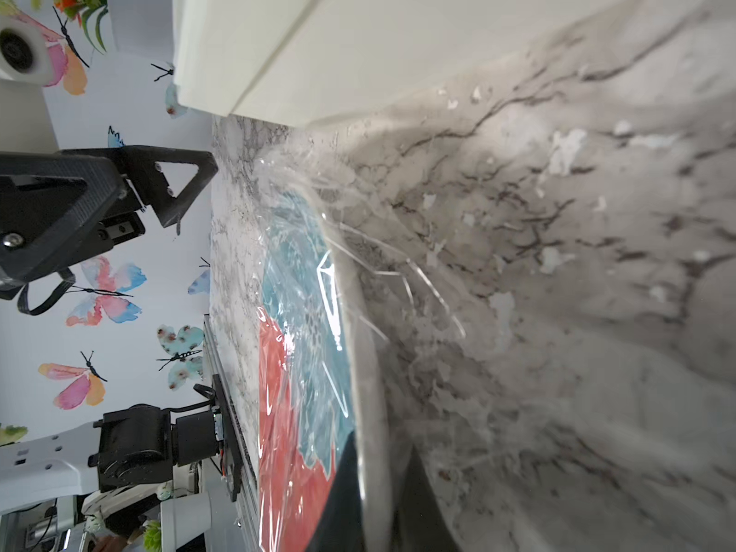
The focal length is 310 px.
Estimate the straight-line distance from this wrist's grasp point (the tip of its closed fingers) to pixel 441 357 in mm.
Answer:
39

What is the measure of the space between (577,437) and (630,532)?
0.019m

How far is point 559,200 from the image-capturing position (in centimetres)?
7.9

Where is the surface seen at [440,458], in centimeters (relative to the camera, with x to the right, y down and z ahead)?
(2.7, 6.4, 11.7)

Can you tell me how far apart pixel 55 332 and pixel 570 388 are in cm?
83.0

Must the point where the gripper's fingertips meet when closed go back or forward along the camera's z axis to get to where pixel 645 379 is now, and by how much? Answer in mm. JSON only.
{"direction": "back", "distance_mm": 29}

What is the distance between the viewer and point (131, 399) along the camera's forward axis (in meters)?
0.690

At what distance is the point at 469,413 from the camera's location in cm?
10.5

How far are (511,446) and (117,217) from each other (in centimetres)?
28.5

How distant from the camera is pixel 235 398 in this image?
450mm

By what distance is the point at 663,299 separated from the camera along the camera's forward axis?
0.208ft

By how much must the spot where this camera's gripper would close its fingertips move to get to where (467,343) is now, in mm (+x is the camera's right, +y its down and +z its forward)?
(32, -29, 10)

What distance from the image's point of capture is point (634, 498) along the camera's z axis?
0.225ft

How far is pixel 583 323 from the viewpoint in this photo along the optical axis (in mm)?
76

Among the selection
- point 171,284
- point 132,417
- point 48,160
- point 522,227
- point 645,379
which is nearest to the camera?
point 645,379

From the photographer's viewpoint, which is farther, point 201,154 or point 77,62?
point 77,62

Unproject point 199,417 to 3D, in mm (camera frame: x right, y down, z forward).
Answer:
(-253, 198, 467)

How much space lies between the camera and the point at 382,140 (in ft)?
0.461

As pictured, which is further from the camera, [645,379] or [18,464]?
[18,464]

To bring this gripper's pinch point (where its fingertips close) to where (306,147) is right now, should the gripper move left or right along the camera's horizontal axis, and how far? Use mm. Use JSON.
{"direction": "left", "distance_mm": 43}

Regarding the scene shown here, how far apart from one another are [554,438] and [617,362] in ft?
0.085

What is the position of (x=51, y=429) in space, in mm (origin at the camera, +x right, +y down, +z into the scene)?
(-637, 288, 628)

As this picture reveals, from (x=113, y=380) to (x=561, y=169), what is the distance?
0.863 metres

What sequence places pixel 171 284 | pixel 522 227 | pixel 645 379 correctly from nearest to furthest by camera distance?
1. pixel 645 379
2. pixel 522 227
3. pixel 171 284

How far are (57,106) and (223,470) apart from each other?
0.612 metres

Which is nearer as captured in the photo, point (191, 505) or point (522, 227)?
point (522, 227)

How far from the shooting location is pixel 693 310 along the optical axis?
0.060 metres
